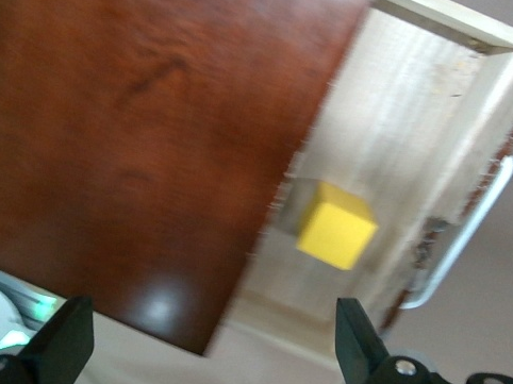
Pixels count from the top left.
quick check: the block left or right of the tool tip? Pretty sure it's right.
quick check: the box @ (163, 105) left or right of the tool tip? Pretty sure it's left.
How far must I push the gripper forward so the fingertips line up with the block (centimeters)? Estimated 17.8 centimeters.
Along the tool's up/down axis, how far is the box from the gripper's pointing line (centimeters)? Jog 8.4 centimeters up.
